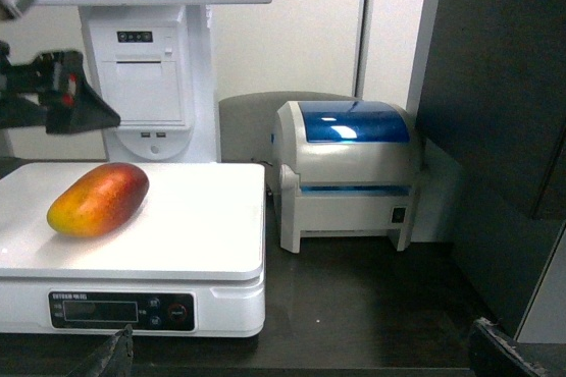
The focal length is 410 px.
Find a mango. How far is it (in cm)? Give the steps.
Position in the image: (99, 199)
Edges: (79, 178), (121, 226)
Size in the image = sqrt((121 - 79)**2 + (226 - 178)**2) = 64 px
Real size ~ 6.1 cm
Depth = focal length * real size / size in the image = 410 * 6.1 / 64 = 39.1 cm
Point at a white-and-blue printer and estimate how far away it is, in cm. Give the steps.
Position in the image: (347, 168)
Edges: (277, 177), (420, 174)
Size in the image = sqrt((420 - 277)**2 + (177 - 174)**2) = 143 px
Real size ~ 17.3 cm
Depth = focal length * real size / size in the image = 410 * 17.3 / 143 = 49.6 cm
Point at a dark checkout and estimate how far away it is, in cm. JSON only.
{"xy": [362, 302], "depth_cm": 46.6}
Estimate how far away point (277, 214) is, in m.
0.58
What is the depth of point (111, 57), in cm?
56.5
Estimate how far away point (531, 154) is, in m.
0.28
